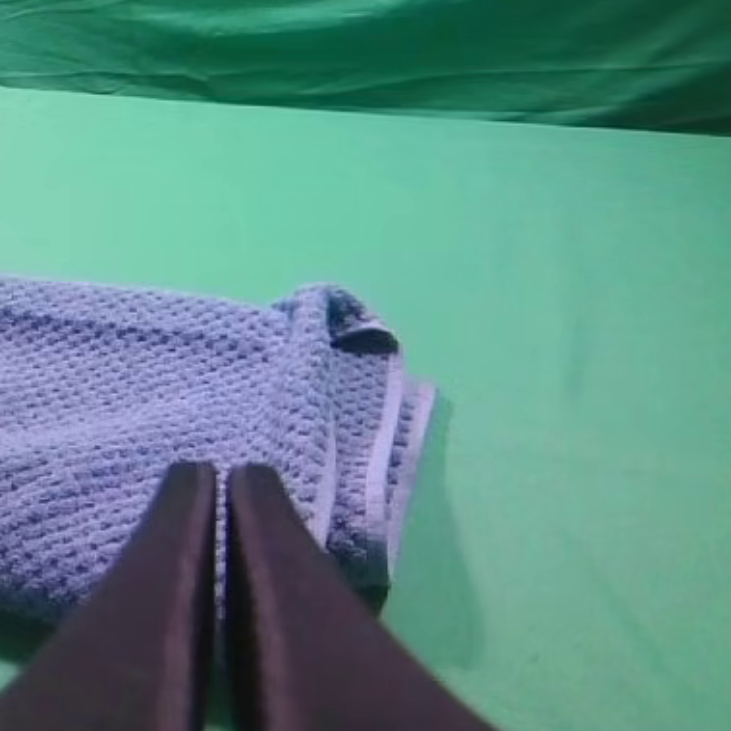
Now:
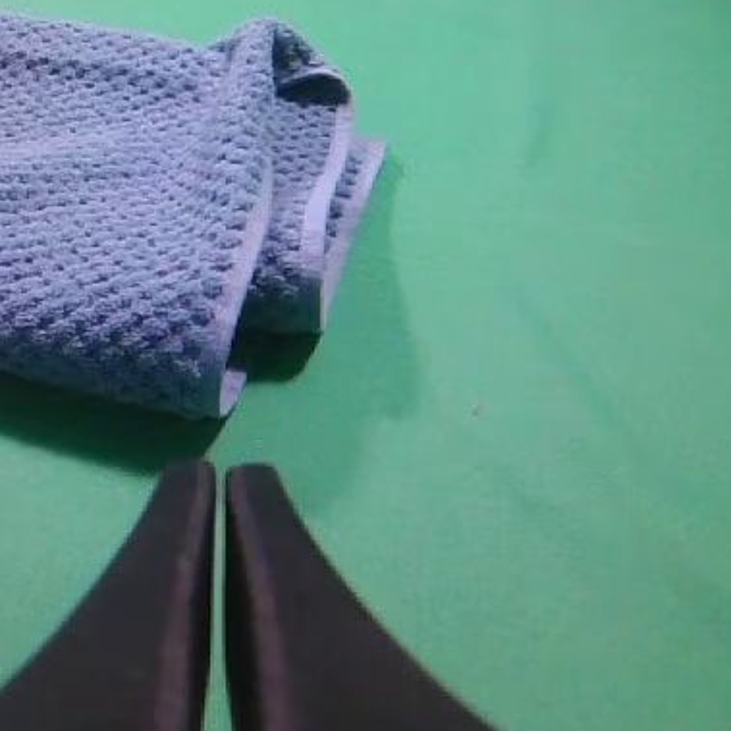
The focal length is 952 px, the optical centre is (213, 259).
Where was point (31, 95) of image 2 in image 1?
[123, 362]
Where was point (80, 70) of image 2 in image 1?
[163, 336]
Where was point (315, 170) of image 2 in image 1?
[373, 423]
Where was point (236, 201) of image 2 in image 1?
[306, 473]
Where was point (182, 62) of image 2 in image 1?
[250, 325]
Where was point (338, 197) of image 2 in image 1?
[396, 446]
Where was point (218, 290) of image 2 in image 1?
hidden
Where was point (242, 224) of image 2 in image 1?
[312, 496]
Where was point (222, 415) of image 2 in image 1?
hidden
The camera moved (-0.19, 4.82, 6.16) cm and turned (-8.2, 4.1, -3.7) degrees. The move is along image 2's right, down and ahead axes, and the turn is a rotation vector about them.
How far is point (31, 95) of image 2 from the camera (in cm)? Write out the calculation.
Match in image 1: (123, 362)
Lens distortion: small
Corrected for the turn = (123, 362) rotated by (8.2, -4.1, 3.7) degrees = (52, 217)
Parallax in y = 217 − 95 = 122 px
Pixels from centre = 217 − 259 = -42 px
Depth = (focal length × move down − pixels from centre × move ahead) / parallax = (952 × 4.82 − (-42) × 6.16) / 122 = (4588.64 − (-258.72)) / 122 = 4847.36 / 122 = 39.7 cm
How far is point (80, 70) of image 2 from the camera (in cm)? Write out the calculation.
Match in image 1: (163, 336)
Lens distortion: small
Corrected for the turn = (163, 336) rotated by (8.2, -4.1, 3.7) degrees = (94, 194)
Parallax in y = 194 − 70 = 124 px
Pixels from centre = 194 − 259 = -65 px
Depth = (focal length × move down − pixels from centre × move ahead) / parallax = (952 × 4.82 − (-65) × 6.16) / 124 = (4588.64 − (-400.4)) / 124 = 4989.04 / 124 = 40.2 cm
